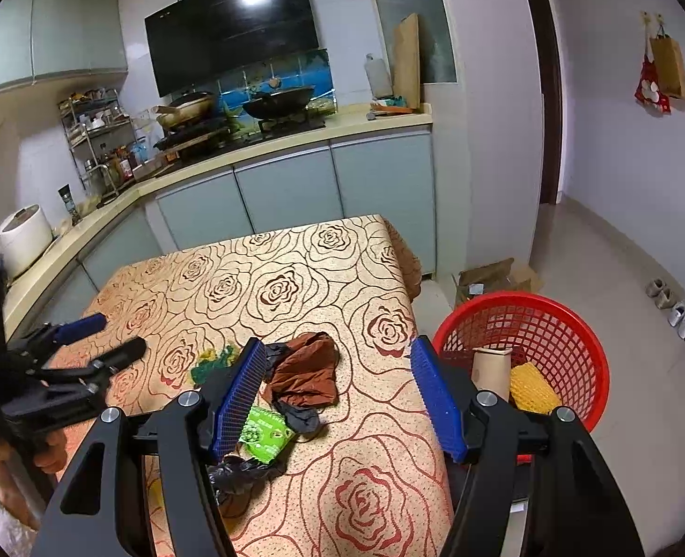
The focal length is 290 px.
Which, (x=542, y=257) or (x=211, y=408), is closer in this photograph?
(x=211, y=408)

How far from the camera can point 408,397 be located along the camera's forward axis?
23.4cm

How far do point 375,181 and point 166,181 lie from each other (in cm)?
81.9

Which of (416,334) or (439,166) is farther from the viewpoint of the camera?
(439,166)

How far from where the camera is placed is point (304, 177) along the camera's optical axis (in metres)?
1.00

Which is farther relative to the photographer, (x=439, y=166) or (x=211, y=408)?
(x=439, y=166)

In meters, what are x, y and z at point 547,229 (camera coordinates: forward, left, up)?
(1.542, -1.358, 0.316)

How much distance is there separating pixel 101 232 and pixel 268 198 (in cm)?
63.7

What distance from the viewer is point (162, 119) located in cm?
93.5

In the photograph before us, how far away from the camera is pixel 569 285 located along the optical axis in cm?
112.6

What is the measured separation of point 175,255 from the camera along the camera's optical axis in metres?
0.55

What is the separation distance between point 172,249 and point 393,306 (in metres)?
1.12

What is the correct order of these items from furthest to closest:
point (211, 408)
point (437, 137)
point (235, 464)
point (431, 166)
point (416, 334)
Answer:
point (431, 166), point (437, 137), point (416, 334), point (235, 464), point (211, 408)

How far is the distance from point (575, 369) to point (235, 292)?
0.47 metres

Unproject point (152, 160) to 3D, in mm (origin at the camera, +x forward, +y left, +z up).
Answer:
(1120, 943, 582)

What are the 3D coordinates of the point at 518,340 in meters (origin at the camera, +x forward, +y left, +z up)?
(0.332, -0.238, -0.085)

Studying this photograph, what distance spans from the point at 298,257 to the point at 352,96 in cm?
126.1

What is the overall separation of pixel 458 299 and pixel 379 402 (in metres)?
0.89

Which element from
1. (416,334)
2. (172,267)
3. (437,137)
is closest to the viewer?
(416,334)

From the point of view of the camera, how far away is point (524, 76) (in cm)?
58.3

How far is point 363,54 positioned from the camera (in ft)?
3.80

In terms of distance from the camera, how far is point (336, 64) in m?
1.19

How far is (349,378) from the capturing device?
0.864 feet
